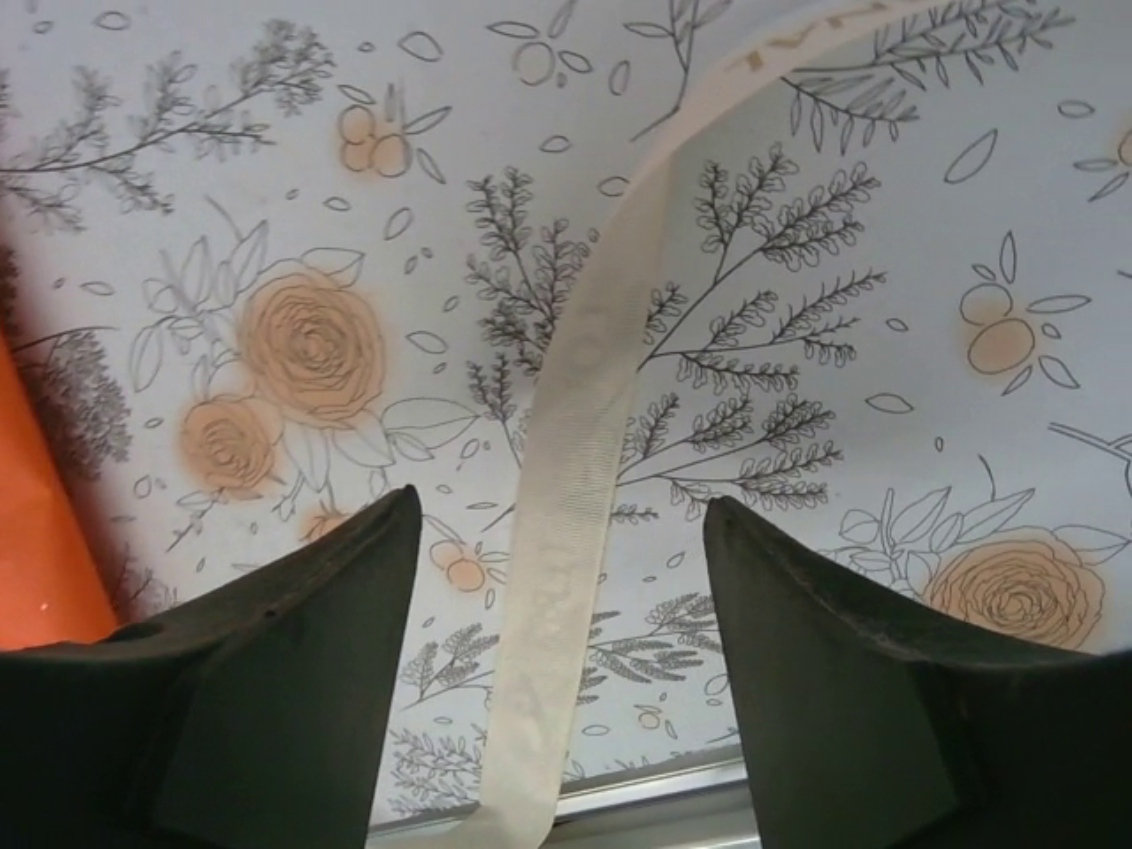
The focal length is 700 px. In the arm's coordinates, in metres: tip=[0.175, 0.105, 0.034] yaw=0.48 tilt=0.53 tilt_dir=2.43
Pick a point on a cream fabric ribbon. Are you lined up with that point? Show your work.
Cream fabric ribbon: at (584, 398)
Spot straight below the gripper: (583, 464)
Error right in the image: about 0.000 m
Error up in the image: about 0.017 m
Image right, in the arm's axes = (cos(yaw), sin(yaw)) = (cos(0.48), sin(0.48)) = (0.887, 0.462)
Image up, in the arm's axes = (-sin(yaw), cos(yaw)) = (-0.462, 0.887)
Move = error right * image right + error up * image up = 0.000 * (0.887, 0.462) + 0.017 * (-0.462, 0.887) = (-0.008, 0.015) m
New position = tip + move = (0.175, 0.105) + (-0.008, 0.015) = (0.167, 0.120) m
Distance to move = sqrt((-0.008)^2 + 0.015^2) = 0.017 m
Lined up (within 0.02 m)? 0.017 < 0.02, so yes
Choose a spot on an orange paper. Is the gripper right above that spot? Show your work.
Orange paper: at (53, 596)
Spot straight below the gripper: (583, 464)
Error right in the image: about -0.140 m
Error up in the image: about -0.042 m
Image right, in the arm's axes = (cos(yaw), sin(yaw)) = (cos(0.48), sin(0.48)) = (0.887, 0.462)
Image up, in the arm's axes = (-sin(yaw), cos(yaw)) = (-0.462, 0.887)
Move = error right * image right + error up * image up = -0.140 * (0.887, 0.462) + (-0.042) * (-0.462, 0.887) = (-0.105, -0.102) m
New position = tip + move = (0.175, 0.105) + (-0.105, -0.102) = (0.070, 0.003) m
Distance to move = sqrt((-0.105)^2 + (-0.102)^2) = 0.146 m
Lined up (within 0.02 m)? 0.146 >= 0.02, so no
